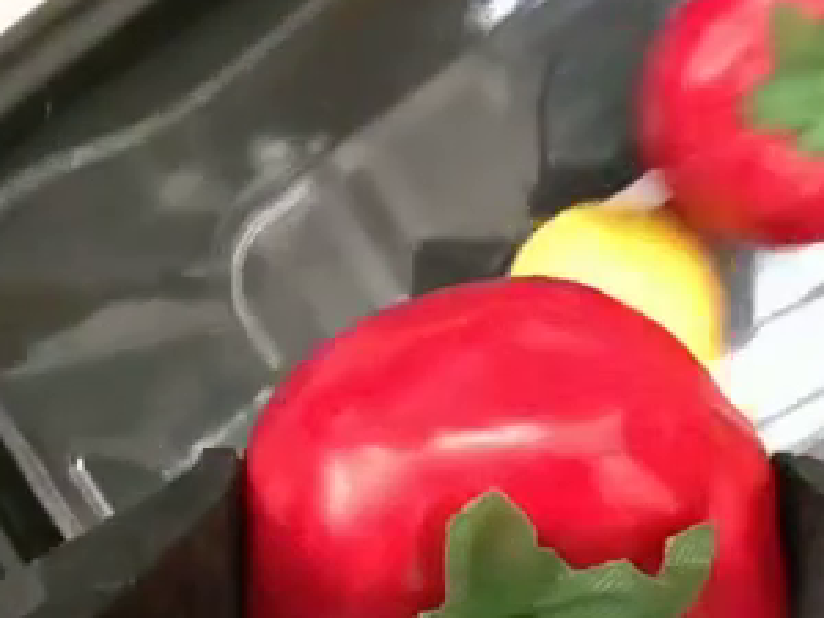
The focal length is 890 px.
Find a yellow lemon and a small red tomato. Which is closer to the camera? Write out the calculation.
Yellow lemon: at (602, 245), depth ~ 20.7 cm
Small red tomato: at (803, 75), depth ~ 17.7 cm
Comparison: 17.7 < 20.7
Answer: small red tomato
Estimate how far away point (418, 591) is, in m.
0.09
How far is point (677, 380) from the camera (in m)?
0.10
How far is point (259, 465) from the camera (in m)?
0.10
